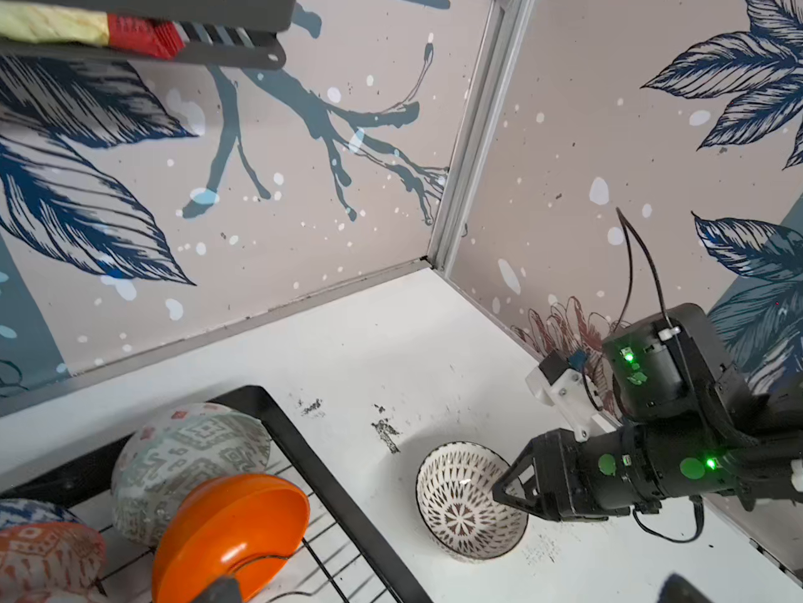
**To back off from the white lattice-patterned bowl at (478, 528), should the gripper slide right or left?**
Left.

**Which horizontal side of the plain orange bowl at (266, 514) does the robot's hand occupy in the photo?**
Right.

